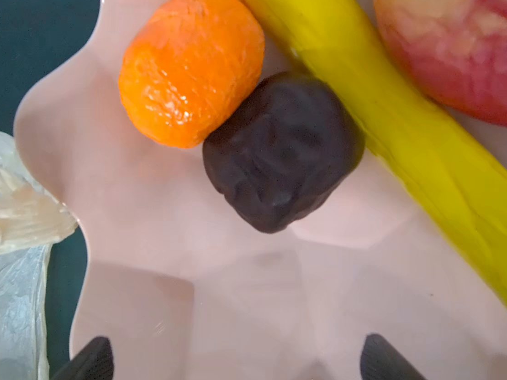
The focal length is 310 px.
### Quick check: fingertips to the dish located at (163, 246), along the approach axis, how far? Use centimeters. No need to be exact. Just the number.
6

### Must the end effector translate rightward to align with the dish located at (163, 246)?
no

